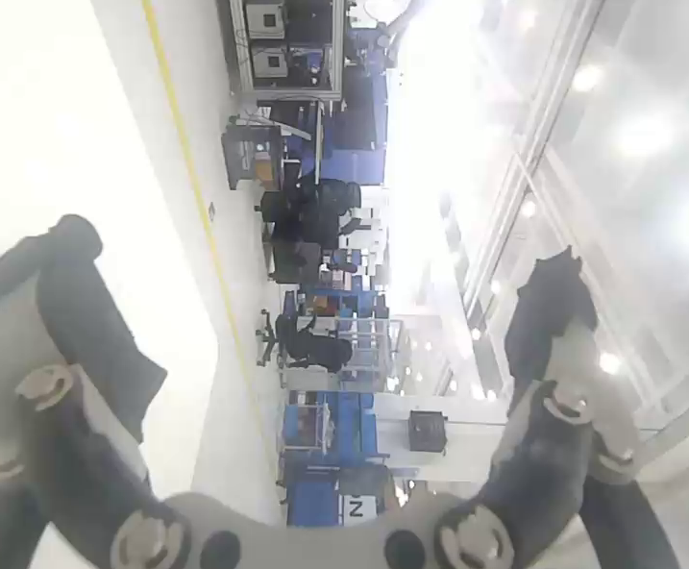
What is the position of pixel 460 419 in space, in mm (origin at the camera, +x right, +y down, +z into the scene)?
(1869, 2142, 7310)

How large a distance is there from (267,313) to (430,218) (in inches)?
121.95

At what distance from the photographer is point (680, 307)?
4774mm

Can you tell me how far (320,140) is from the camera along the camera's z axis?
3.700 m

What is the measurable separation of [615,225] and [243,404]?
4776 mm

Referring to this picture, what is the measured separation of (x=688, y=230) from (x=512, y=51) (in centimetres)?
346.3

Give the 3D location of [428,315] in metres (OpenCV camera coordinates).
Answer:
(1.404, 0.480, 7.454)

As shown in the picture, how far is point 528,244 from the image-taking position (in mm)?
6630

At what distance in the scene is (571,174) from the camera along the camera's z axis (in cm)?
587.4

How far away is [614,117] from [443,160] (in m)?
2.129

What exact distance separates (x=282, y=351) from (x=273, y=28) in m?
4.348

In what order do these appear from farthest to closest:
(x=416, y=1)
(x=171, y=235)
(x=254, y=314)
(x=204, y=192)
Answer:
1. (x=254, y=314)
2. (x=416, y=1)
3. (x=204, y=192)
4. (x=171, y=235)

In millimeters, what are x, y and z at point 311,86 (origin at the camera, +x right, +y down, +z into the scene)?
(-278, -1656, 3406)

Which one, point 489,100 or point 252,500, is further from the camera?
point 489,100

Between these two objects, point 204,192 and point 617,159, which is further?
point 617,159

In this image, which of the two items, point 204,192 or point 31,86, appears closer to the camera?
point 31,86

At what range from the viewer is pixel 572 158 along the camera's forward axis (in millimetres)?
5816

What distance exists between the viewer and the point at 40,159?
0.360m

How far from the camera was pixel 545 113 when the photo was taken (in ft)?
19.426

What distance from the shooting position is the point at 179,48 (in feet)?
7.283

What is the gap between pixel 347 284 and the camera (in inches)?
260.05

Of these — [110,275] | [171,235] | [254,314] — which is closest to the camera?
[110,275]

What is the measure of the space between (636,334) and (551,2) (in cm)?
434.4
